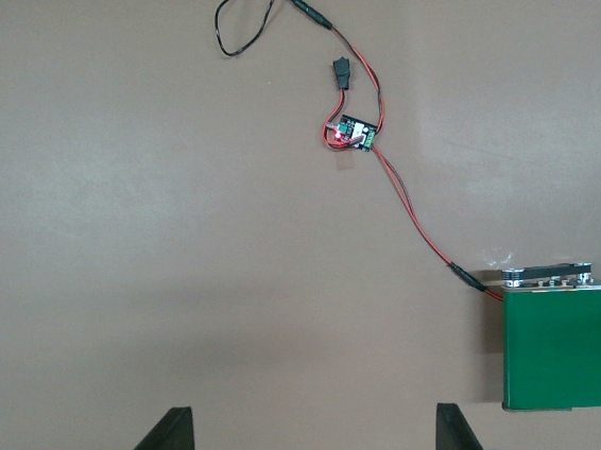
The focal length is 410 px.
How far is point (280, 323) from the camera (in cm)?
57.7
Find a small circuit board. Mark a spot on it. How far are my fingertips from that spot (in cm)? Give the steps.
Where the fingertips would meet: at (317, 414), depth ≈ 16.4 cm
Small circuit board: at (350, 127), depth ≈ 53.7 cm
Ahead = object depth − fingertip depth = 53.7 − 16.4 = 37.3 cm
Right of the fingertips ≈ 2.1 cm
Down from the fingertips ≈ -23.4 cm
Total distance = √(ahead² + right² + down²) = √(37.3² + 2.1² + (-23.4)²) = 44.1 cm
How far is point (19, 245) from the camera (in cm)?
57.5
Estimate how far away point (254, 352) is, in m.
0.583
